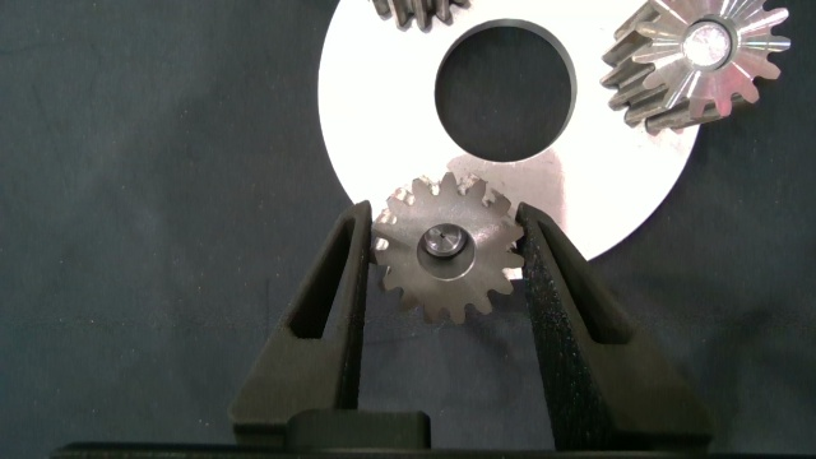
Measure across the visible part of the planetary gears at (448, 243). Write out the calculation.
Actual size ~ 3.7 cm
Edge pixels: (448, 174), (448, 314)
Size in the image = 314 - 174 = 140 px
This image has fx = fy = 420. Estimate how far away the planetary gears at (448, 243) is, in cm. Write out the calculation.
Distance = focal length * actual size / size in the image = 420 * 3.7 / 140 = 11.1 cm
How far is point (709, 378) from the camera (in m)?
0.164
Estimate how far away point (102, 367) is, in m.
0.181
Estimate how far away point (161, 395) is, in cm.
18.1
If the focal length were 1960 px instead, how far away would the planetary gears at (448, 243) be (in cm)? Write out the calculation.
Distance = focal length * actual size / size in the image = 1960 * 3.7 / 140 = 51.8 cm
